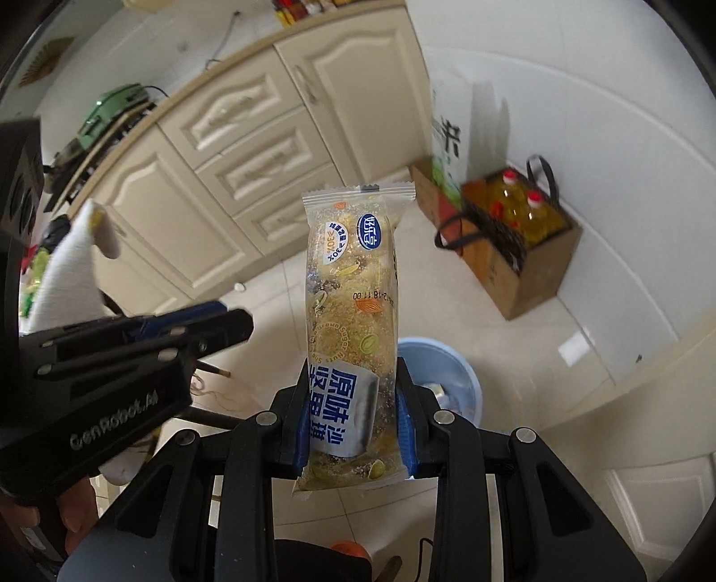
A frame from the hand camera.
The distance between the lens and the snack packet located at [353, 286] is 9.9 centimeters.
The distance separating the snack packet located at [353, 286] and the surface at [499, 350] is roughly 67.7 centimeters.
The surface at [506, 328] and the surface at [278, 333] differ in depth, and the closer of them is the surface at [506, 328].
Comparing the surface at [499, 350] and the surface at [410, 305], the more distant object is the surface at [410, 305].
The depth at the surface at [321, 507] is 54.7 centimeters.
From the look of it, the surface at [216, 408] is 82.9 centimeters from the camera.
